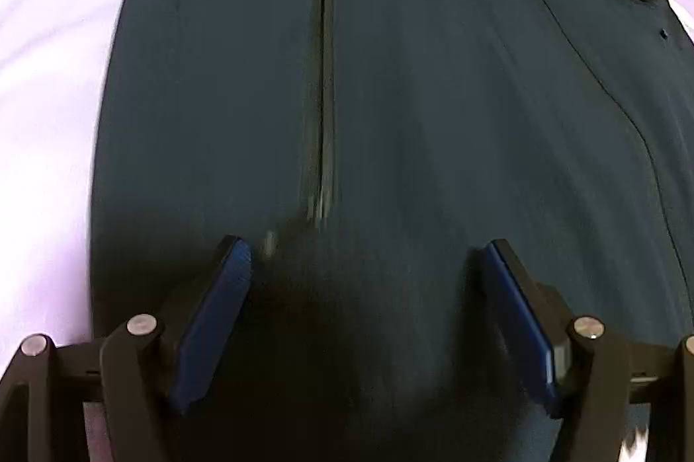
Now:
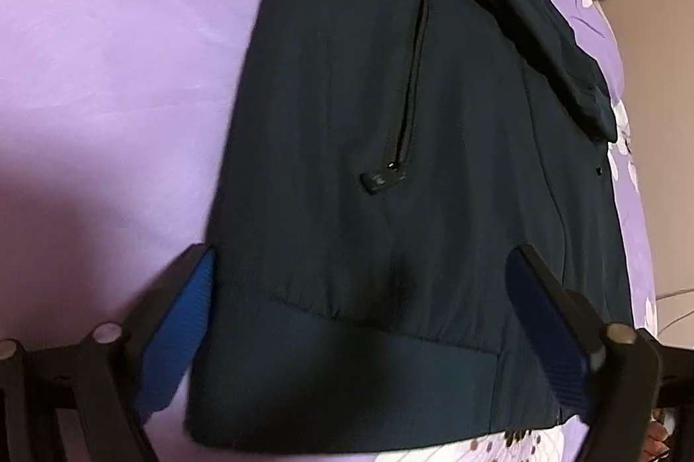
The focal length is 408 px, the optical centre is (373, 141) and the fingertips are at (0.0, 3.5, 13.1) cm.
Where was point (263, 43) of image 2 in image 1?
[111, 143]
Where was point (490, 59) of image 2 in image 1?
out of view
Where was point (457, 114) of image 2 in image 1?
[404, 71]
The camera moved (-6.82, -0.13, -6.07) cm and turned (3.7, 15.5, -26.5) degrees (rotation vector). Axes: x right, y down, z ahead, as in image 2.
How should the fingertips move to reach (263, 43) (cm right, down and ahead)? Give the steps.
In image 1: (111, 143)
Lens distortion: too large to triangulate
Depth by eye ≈ 14.4 cm
Right of the camera ≈ -4.0 cm
Down from the camera ≈ -3.6 cm
Offset = (right, down, depth) - fingertips = (-4.0, -3.6, 14.4) - (0.0, 3.5, 13.1) = (-4.0, -7.1, 1.3) cm
Is that point where the fingertips would close? no
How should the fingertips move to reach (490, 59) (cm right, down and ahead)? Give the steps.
In image 1: out of view, so can't triangulate
Depth by eye ≈ 30.9 cm
Right of the camera ≈ 9.3 cm
Down from the camera ≈ -6.5 cm
Offset = (right, down, depth) - fingertips = (9.3, -6.5, 30.9) - (0.0, 3.5, 13.1) = (9.3, -10.0, 17.8) cm
Is that point where the fingertips would close? no
